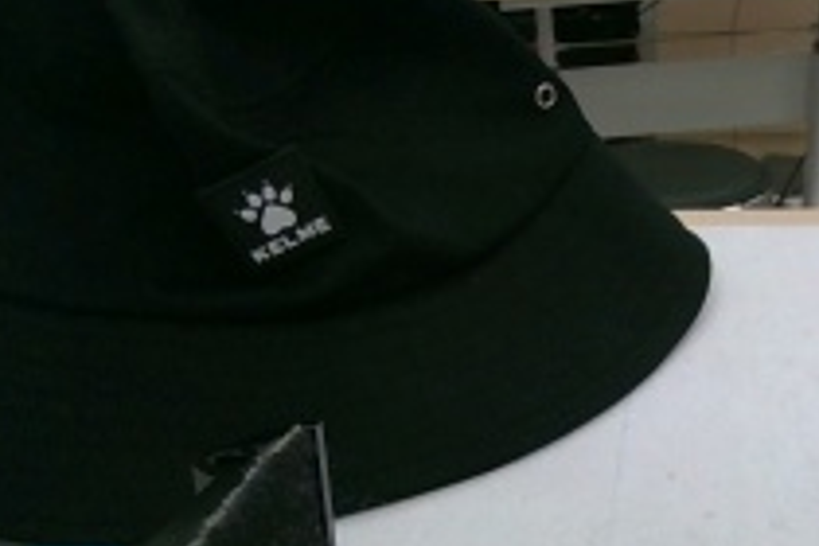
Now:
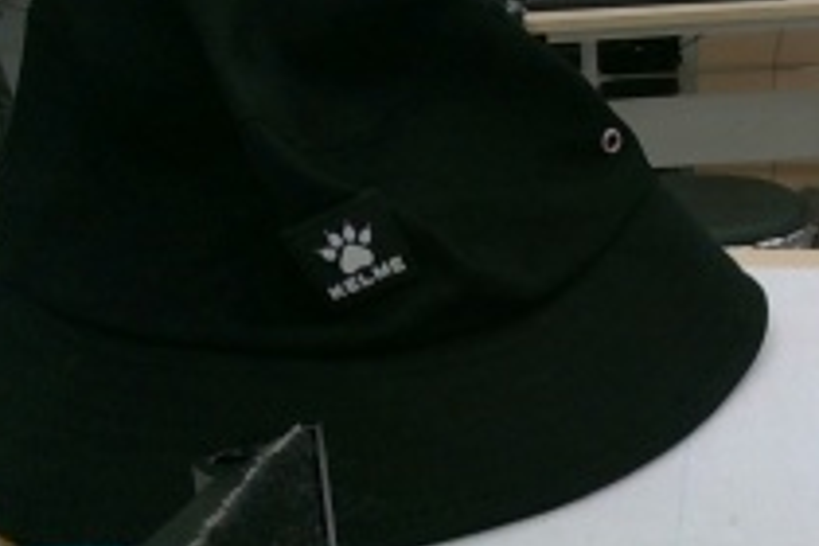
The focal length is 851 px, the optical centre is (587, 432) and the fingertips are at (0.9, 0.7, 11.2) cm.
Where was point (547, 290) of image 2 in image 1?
[481, 249]
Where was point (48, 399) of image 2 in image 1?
out of view
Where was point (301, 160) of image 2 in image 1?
[214, 116]
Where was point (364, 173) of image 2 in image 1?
[283, 130]
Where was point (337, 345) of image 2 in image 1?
[263, 309]
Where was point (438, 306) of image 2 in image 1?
[367, 267]
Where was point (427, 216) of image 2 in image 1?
[351, 174]
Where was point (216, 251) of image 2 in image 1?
[132, 215]
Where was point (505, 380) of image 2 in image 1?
[438, 342]
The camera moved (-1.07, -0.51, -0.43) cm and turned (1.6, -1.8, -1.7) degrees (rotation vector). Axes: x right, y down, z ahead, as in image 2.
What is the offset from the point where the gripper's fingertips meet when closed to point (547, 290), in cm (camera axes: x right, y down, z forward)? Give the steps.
Match in image 1: (481, 249)
Lens distortion: small
Without the rotation = (481, 249) rotated by (-1.6, 1.8, 1.7) degrees = (514, 272)
Shift in x = 514 - 547 = -33 px
Pixels from centre = 514 - 587 = -73 px
Depth = (focal length * move right - pixels from centre * move ahead) / shift = (851 * (-1.07) - (-73) * (-0.43)) / (-33) = (-910.57 - 31.39) / (-33) = -941.96 / (-33) = 28.5 cm
Right of the camera = (x - centre x) * depth / focal length = (547 - 587) * 28.5 / 851 = -1.3 cm
Down from the camera = (y - centre y) * depth / focal length = (290 - 432) * 28.5 / 851 = -4.8 cm
From the fingertips = (right, down, depth) - fingertips = (-1.3, -4.8, 28.5) - (0.9, 0.7, 11.2) = (-2.2, -5.5, 17.3) cm
Between the fingers? no
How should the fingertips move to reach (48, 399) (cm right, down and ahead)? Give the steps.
Match in image 1: out of view, so can't triangulate
Depth ≈ 25.9 cm
Right of the camera ≈ -16.6 cm
Down from the camera ≈ -1.0 cm
From the fingertips = (right, down, depth) - fingertips = (-16.6, -1.0, 25.9) - (0.9, 0.7, 11.2) = (-17.5, -1.7, 14.7) cm
Between the fingers? no
